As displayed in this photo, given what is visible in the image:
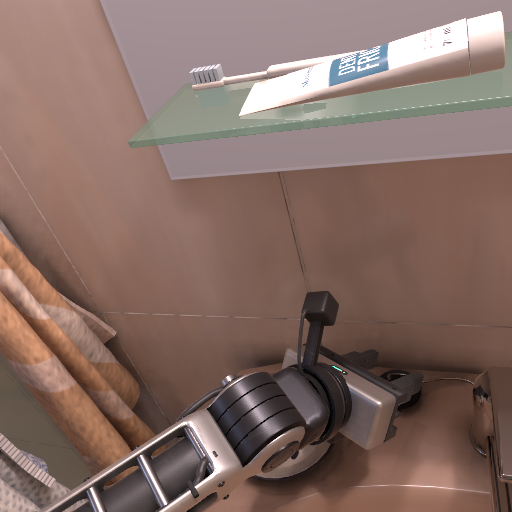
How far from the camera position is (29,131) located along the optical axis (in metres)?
0.512

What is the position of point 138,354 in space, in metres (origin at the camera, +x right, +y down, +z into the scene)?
(-0.180, 0.151, 0.740)

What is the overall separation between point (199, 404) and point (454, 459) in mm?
280

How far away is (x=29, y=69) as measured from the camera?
463 millimetres

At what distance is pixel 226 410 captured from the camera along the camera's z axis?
14.30 inches

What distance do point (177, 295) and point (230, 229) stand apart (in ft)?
0.479

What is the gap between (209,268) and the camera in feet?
1.879

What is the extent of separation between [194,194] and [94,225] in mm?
151

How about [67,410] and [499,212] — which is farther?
[67,410]

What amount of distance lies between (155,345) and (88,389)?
0.109 meters

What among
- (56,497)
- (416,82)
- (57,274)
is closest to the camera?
(416,82)

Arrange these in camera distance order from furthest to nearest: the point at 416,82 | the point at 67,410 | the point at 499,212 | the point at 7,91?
the point at 67,410
the point at 7,91
the point at 499,212
the point at 416,82

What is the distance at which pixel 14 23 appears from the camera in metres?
0.435

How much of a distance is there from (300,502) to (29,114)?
485 millimetres

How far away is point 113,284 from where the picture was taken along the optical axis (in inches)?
25.35

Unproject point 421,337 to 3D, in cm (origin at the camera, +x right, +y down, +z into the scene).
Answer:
(18.8, 9.3, 55.0)

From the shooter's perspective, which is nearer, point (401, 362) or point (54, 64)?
point (54, 64)

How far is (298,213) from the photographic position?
1.591 feet

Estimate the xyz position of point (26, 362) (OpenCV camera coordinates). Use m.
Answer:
(-0.274, 0.127, 0.576)

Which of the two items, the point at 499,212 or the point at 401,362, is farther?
the point at 401,362

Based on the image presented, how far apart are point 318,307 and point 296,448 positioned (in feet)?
0.378

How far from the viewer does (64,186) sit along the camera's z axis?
0.551 meters

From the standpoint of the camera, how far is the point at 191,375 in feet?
2.418
